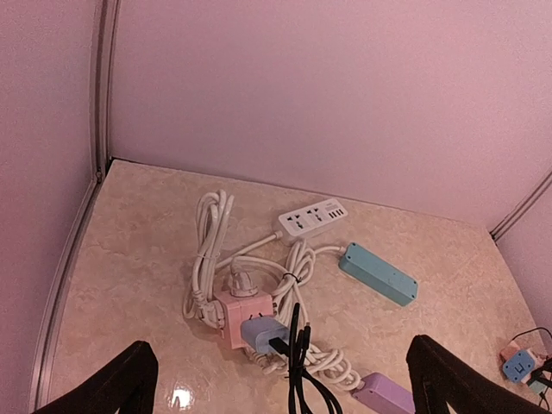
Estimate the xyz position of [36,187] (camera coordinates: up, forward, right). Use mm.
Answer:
(24, 290, -292)

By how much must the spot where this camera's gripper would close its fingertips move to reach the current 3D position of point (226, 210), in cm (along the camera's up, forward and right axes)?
(4.8, 23.8, -5.7)

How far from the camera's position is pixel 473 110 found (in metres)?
0.540

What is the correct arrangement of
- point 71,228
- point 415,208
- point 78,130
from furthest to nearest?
point 415,208, point 71,228, point 78,130

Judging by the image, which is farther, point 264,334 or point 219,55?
point 219,55

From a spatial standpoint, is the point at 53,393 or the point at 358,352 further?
the point at 358,352

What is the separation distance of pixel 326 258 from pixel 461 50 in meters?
0.467

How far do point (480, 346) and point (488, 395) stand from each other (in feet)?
2.130

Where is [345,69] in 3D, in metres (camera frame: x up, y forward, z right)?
(0.230, 0.465, 0.114)

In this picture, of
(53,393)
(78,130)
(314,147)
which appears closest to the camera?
(53,393)

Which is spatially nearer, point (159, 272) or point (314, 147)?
point (159, 272)

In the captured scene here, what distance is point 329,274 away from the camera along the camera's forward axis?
51.9 centimetres

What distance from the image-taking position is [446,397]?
0.067 meters

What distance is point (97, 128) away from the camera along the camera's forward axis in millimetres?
452

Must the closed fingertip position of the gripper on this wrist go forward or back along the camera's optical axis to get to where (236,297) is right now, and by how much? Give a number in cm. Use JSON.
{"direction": "forward", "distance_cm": 25.9}

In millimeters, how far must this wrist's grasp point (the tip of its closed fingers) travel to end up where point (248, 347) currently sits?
284

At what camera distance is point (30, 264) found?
290mm

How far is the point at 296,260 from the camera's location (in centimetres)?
47.2

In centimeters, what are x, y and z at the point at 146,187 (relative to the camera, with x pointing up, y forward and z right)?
(3.6, 50.9, -23.3)

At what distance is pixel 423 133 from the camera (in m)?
0.576

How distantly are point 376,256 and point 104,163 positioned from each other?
53.9 centimetres

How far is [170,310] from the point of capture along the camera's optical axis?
0.379 metres

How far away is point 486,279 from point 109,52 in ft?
3.199

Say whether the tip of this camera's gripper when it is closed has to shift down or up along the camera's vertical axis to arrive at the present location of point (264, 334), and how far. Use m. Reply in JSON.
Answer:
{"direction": "down", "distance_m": 0.085}

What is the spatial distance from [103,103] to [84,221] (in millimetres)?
202

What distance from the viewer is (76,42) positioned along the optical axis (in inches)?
11.67

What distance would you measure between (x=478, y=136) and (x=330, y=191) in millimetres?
382
